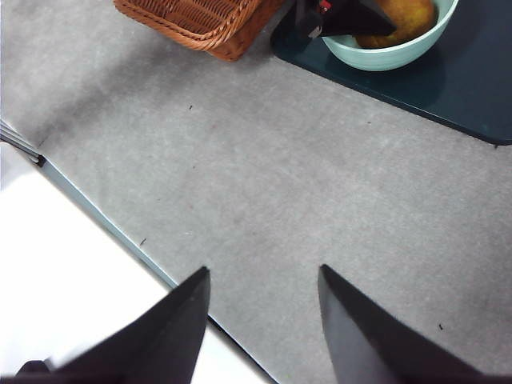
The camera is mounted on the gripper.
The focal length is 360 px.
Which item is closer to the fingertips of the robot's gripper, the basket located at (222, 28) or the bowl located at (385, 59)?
the bowl
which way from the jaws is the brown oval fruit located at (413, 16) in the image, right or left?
right
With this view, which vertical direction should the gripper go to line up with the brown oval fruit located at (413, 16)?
up
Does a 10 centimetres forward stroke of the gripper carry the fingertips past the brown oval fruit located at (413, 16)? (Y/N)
N
